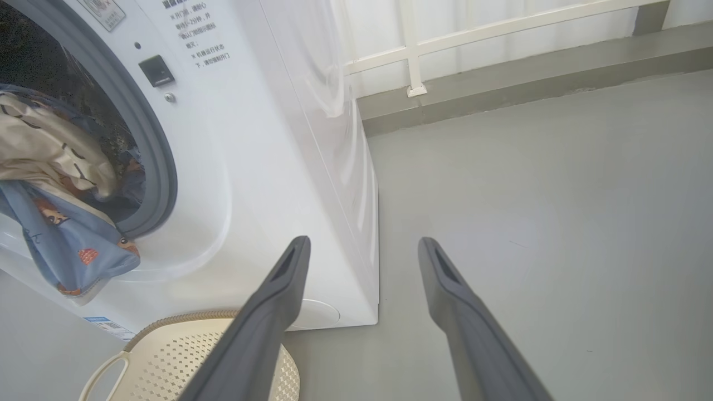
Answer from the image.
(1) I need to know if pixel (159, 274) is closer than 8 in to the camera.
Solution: nope
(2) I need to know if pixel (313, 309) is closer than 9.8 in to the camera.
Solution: nope
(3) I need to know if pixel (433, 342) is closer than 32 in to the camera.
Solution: yep
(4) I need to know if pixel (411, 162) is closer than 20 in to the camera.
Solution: nope
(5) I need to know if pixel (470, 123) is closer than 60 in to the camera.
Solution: yep
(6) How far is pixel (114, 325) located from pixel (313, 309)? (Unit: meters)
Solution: 0.452 m
